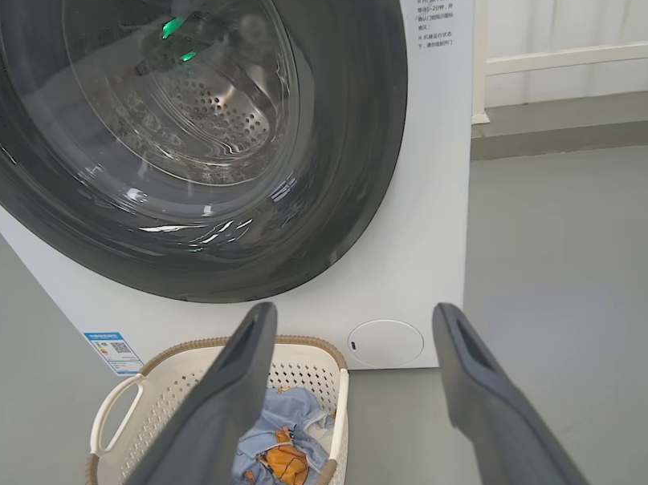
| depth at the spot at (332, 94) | 33 cm |
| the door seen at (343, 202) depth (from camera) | 37 cm |
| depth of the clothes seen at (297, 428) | 44 cm |
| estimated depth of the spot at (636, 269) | 64 cm |
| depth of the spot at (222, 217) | 44 cm |
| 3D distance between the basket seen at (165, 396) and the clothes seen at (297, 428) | 19 cm |
